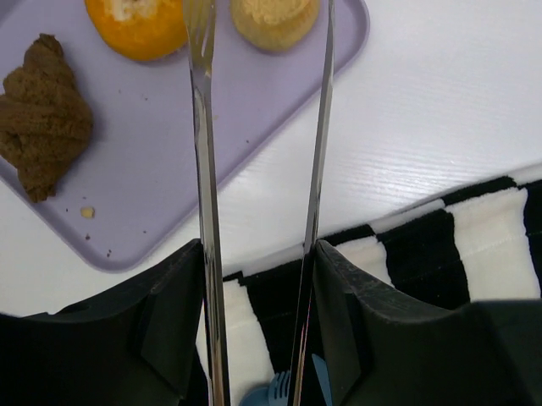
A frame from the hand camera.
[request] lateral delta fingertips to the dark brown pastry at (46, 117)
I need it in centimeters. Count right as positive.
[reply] -15.2
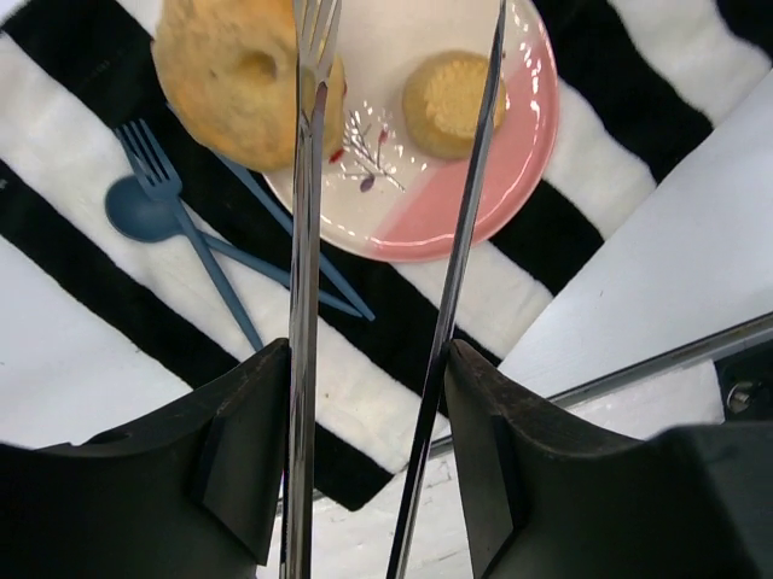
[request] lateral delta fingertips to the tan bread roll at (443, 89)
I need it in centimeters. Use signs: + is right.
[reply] 3.8
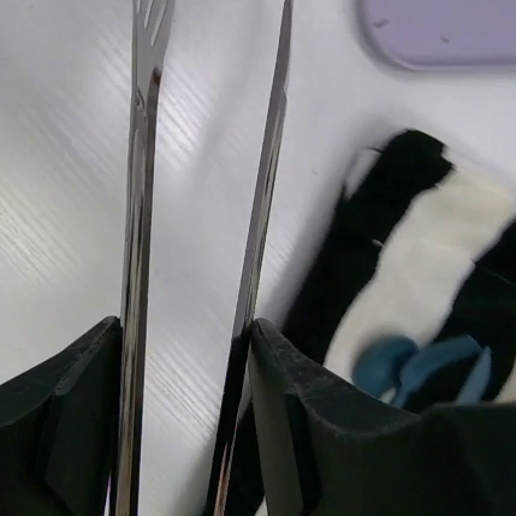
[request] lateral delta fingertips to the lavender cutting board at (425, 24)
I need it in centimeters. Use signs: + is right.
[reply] 12.4
